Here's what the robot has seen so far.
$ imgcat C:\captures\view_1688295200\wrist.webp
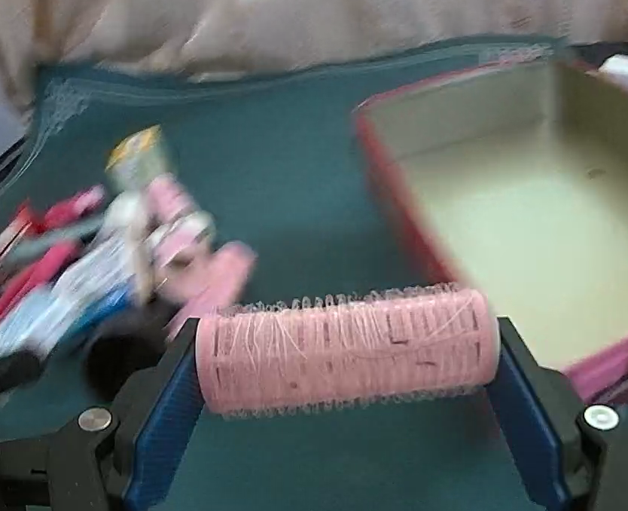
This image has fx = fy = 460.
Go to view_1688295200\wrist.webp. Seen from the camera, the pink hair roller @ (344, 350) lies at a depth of 9.9 centimetres.
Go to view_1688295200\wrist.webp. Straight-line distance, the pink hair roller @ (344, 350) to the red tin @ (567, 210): 22.2 centimetres.
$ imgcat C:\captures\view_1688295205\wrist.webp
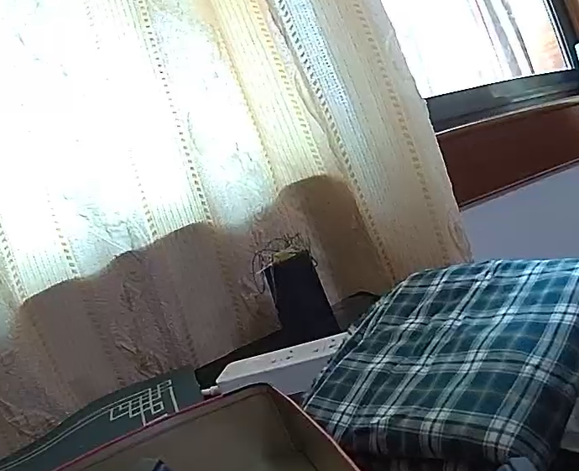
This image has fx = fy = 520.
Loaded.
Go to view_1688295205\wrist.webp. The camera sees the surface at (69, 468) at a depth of 29.9 centimetres.
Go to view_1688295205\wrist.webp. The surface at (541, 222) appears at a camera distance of 81.9 centimetres.
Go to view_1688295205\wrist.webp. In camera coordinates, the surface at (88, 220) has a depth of 56.1 centimetres.
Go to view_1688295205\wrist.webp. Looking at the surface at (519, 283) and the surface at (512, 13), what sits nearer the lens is the surface at (519, 283).
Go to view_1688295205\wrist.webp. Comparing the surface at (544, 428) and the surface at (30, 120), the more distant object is the surface at (30, 120).
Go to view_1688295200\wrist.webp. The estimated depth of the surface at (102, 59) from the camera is 60.5 centimetres.
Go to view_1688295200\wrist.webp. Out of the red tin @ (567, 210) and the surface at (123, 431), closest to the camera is the surface at (123, 431).
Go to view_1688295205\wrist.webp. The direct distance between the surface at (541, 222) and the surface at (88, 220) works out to 71.0 centimetres.
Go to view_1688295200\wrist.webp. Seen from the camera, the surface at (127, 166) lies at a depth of 37.6 centimetres.
